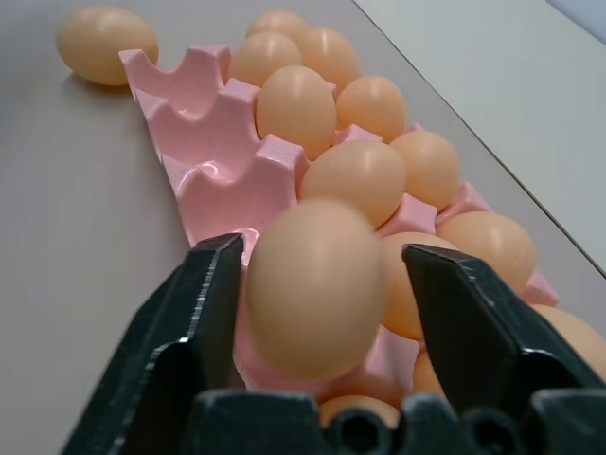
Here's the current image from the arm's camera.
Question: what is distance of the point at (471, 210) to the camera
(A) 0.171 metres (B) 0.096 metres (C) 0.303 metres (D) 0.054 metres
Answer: A

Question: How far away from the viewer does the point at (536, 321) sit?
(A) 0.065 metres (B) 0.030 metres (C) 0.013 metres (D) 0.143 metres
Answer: A

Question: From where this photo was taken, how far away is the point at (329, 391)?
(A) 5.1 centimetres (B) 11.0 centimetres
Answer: B

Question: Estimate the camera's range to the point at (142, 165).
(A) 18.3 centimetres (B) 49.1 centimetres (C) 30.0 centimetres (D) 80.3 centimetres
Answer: A

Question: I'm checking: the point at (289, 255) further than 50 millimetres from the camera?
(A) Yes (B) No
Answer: A

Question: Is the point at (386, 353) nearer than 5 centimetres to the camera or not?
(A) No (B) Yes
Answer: A

